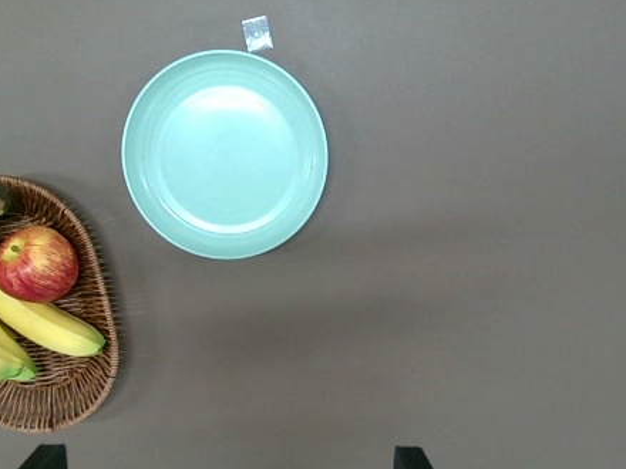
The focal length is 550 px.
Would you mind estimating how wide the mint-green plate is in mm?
195 millimetres
